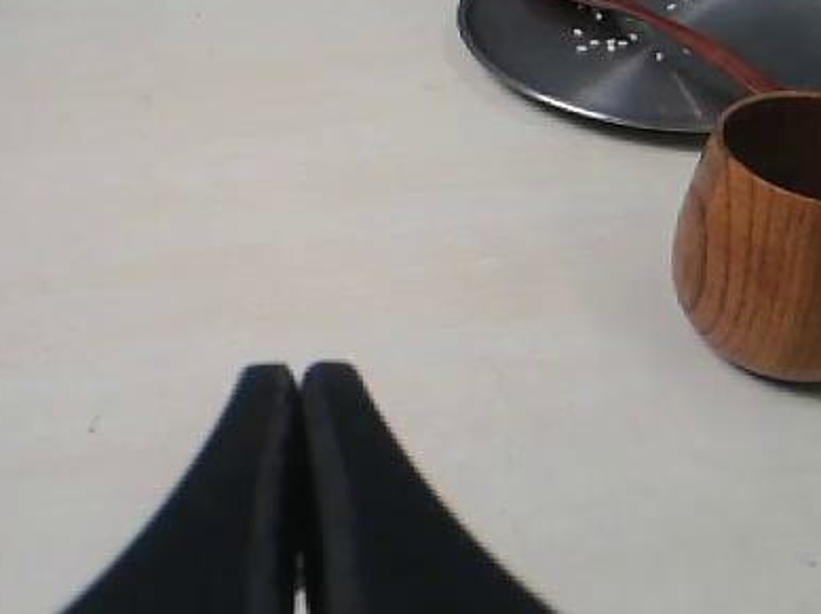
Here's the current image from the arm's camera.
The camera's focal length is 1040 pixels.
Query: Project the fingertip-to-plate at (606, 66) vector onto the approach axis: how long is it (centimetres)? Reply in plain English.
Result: Around 39.4 cm to go.
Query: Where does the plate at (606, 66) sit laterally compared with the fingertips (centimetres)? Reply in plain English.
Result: 15.6 cm to the right, approximately.
